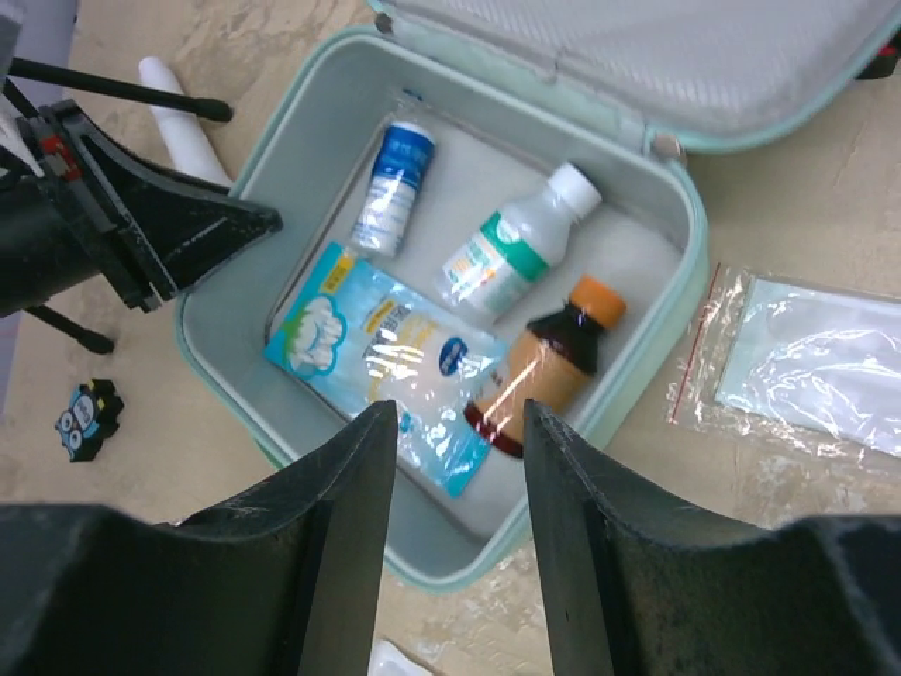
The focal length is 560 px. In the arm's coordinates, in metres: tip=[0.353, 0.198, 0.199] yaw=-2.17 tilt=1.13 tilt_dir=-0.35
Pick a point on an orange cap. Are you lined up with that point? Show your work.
Orange cap: pixel (601, 303)
Going straight down, the gripper lands at: (609, 435)
Gap right in the image ≈ 0.007 m
Gap up in the image ≈ 0.066 m
Image right, in the arm's axes = (cos(yaw), sin(yaw)) = (cos(-2.17), sin(-2.17)) = (-0.564, -0.826)
Image up, in the arm's axes = (-sin(yaw), cos(yaw)) = (0.826, -0.564)
Move = gap right × image right + gap up × image up = 0.007 × (-0.564, -0.826) + 0.066 × (0.826, -0.564) = (0.051, -0.043) m
Goal = tip + move = (0.353, 0.198) + (0.051, -0.043) = (0.404, 0.155) m
Distance to move = √(0.051² + (-0.043)²) = 0.067 m
Lined up (within 0.02 m)? 0.067 ≥ 0.02, so no
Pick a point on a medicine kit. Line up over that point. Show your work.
Medicine kit: pixel (608, 88)
Going straight down, the gripper lands at: (609, 435)
Gap right in the image ≈ 0.027 m
Gap up in the image ≈ 0.150 m
Image right, in the arm's axes = (cos(yaw), sin(yaw)) = (cos(-2.17), sin(-2.17)) = (-0.564, -0.826)
Image up, in the arm's axes = (-sin(yaw), cos(yaw)) = (0.826, -0.564)
Move = gap right × image right + gap up × image up = 0.027 × (-0.564, -0.826) + 0.150 × (0.826, -0.564) = (0.109, -0.107) m
Goal = tip + move = (0.353, 0.198) + (0.109, -0.107) = (0.462, 0.091) m
Distance to move = √(0.109² + (-0.107)²) = 0.153 m
Lined up to begin with (within 0.02 m)? 0.153 ≥ 0.02, so no
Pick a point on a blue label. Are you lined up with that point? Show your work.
Blue label: pixel (455, 348)
Going straight down, the gripper lands at: (609, 435)
Gap right in the image ≈ -0.086 m
Gap up in the image ≈ 0.053 m
Image right, in the arm's axes = (cos(yaw), sin(yaw)) = (cos(-2.17), sin(-2.17)) = (-0.564, -0.826)
Image up, in the arm's axes = (-sin(yaw), cos(yaw)) = (0.826, -0.564)
Move = gap right × image right + gap up × image up = -0.086 × (-0.564, -0.826) + 0.053 × (0.826, -0.564) = (0.092, 0.041) m
Goal = tip + move = (0.353, 0.198) + (0.092, 0.041) = (0.445, 0.239) m
Distance to move = √(0.092² + 0.041²) = 0.101 m
Lined up (within 0.02 m)? 0.101 ≥ 0.02, so no
